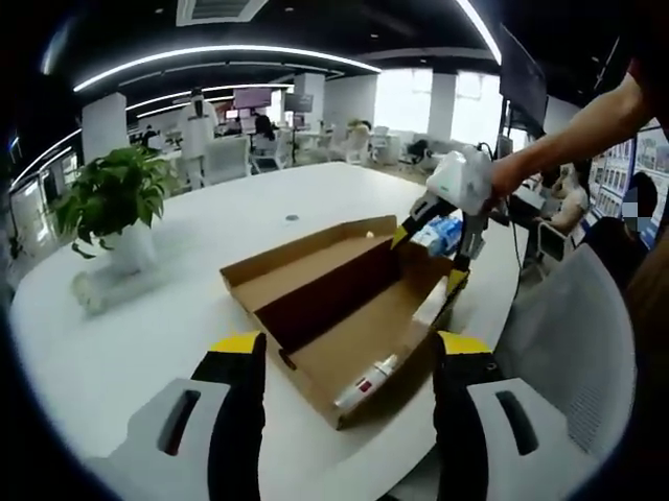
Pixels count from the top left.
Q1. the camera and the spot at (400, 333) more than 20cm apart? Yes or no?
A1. yes

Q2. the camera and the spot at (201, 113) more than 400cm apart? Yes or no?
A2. no

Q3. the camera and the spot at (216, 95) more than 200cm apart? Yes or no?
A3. yes

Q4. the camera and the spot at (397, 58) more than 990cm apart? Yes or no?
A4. no

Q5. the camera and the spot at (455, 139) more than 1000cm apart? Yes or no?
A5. no

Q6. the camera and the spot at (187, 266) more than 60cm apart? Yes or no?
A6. no

